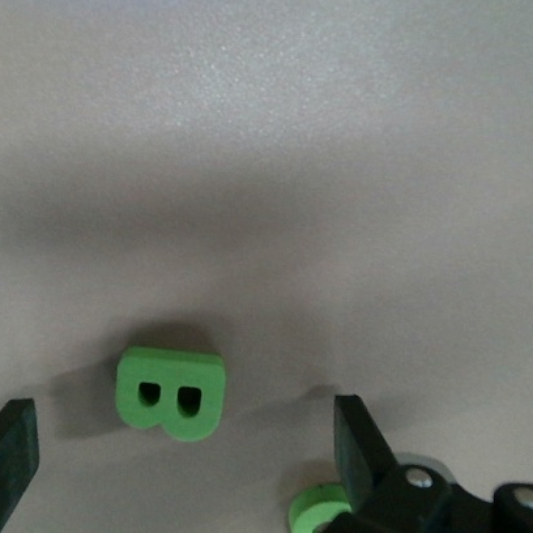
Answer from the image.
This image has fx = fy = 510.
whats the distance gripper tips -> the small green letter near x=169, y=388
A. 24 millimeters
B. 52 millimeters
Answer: A
